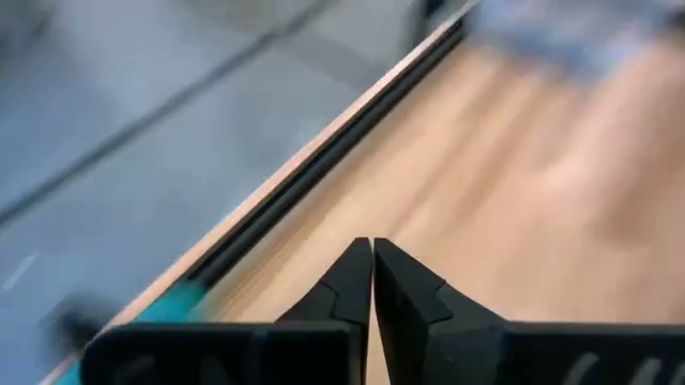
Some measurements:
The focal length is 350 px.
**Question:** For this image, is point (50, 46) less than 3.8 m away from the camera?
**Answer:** Yes.

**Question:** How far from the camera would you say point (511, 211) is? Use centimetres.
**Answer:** I'd estimate 32 cm.

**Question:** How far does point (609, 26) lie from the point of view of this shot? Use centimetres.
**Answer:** That's 38 cm.

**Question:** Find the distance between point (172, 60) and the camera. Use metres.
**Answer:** 1.80 m, roughly.

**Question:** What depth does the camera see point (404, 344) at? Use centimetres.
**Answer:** 7 cm.

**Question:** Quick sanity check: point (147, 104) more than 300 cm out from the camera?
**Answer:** No.

